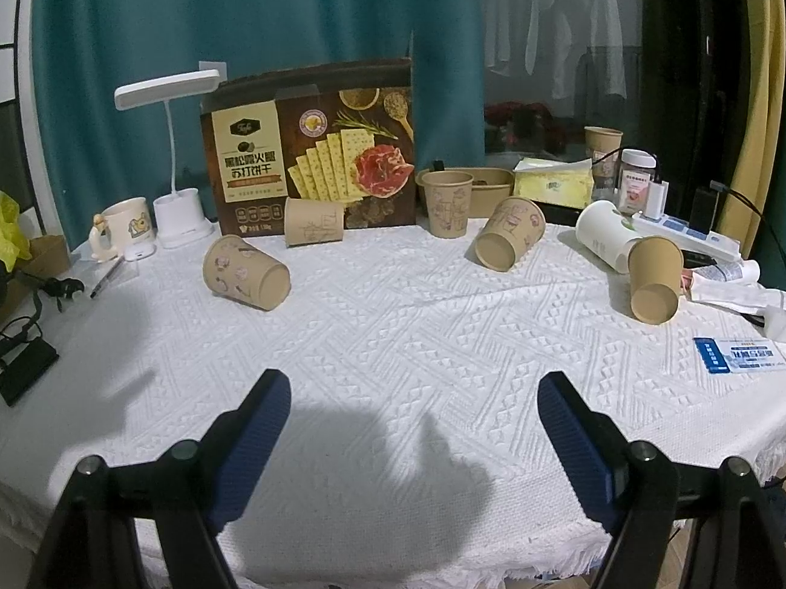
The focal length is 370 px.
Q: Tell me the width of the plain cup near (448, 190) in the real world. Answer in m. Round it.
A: 0.06
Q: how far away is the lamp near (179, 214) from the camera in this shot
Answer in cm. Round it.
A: 56
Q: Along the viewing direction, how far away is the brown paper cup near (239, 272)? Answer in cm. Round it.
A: 36
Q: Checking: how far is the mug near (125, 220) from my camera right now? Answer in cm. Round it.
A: 50
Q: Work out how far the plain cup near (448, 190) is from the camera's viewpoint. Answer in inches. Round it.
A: 19
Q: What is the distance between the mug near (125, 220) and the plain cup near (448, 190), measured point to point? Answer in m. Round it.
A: 0.55
